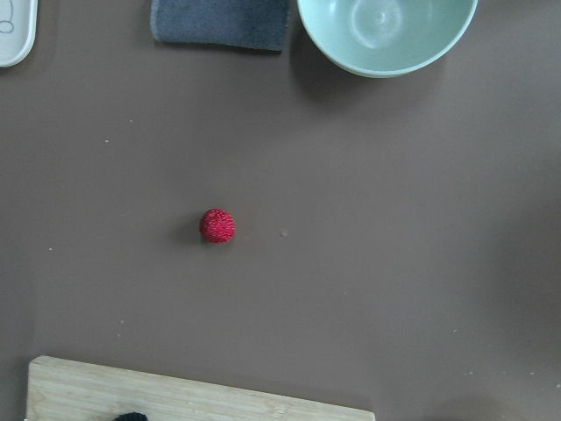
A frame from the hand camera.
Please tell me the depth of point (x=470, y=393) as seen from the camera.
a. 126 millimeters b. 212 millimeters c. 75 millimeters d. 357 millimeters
d.
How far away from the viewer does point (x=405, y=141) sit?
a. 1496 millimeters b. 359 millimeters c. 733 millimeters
b.
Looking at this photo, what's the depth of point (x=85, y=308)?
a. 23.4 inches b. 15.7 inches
b.
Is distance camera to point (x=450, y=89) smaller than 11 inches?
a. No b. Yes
a.
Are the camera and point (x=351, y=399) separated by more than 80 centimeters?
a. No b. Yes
a.
